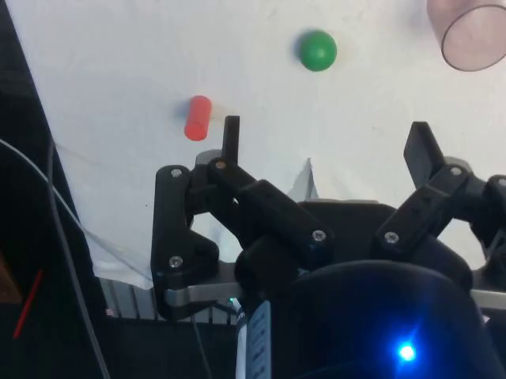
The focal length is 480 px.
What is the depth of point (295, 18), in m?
0.548
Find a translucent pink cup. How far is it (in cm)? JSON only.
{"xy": [470, 31], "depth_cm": 45.3}
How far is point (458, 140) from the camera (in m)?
0.664
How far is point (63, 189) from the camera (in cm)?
80.9
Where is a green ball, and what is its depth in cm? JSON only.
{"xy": [319, 49], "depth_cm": 53.7}
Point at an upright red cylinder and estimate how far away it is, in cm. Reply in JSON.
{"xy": [198, 117], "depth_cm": 59.9}
